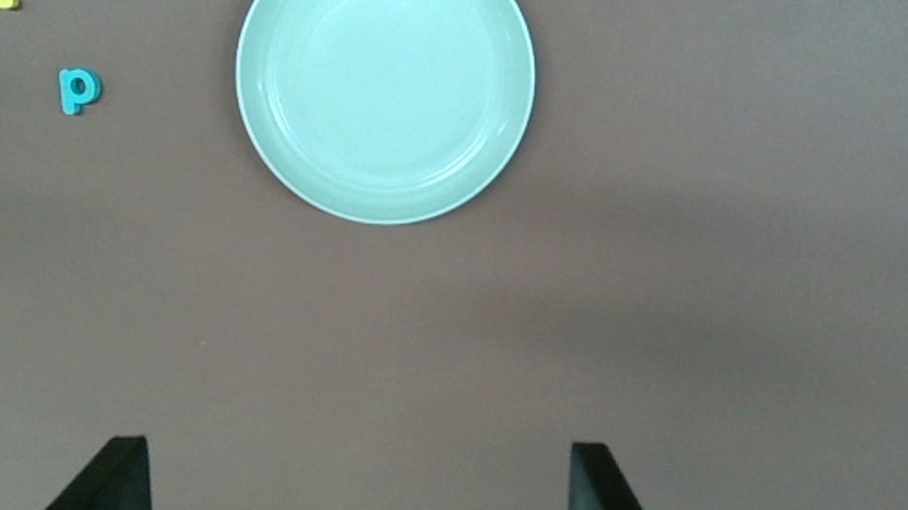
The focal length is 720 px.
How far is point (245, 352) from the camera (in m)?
0.557
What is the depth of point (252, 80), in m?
0.483
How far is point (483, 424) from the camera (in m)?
0.573
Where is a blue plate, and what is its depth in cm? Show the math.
Pixel: (385, 69)
Opposite edges: (237, 73), (533, 73)
Size in the image = 533 - 237 = 296 px
Real size ≈ 19.7 cm
Depth = focal length * real size / size in the image = 720 * 19.7 / 296 = 47.9 cm
